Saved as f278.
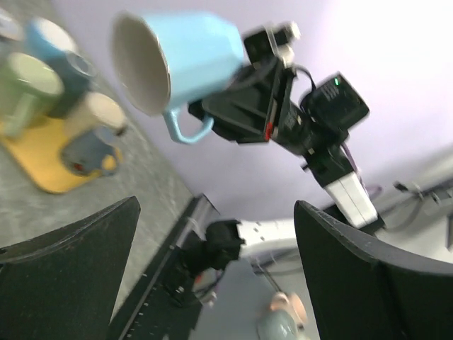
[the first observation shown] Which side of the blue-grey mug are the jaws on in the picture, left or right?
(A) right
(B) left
(A)
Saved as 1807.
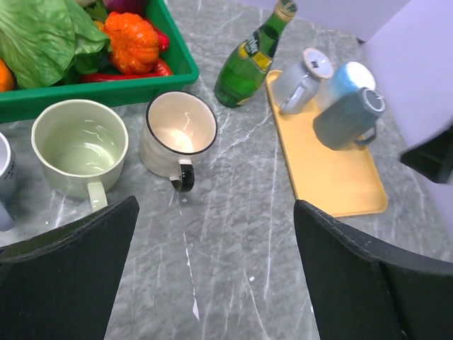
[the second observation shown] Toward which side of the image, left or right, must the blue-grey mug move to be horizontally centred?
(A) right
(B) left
(B)
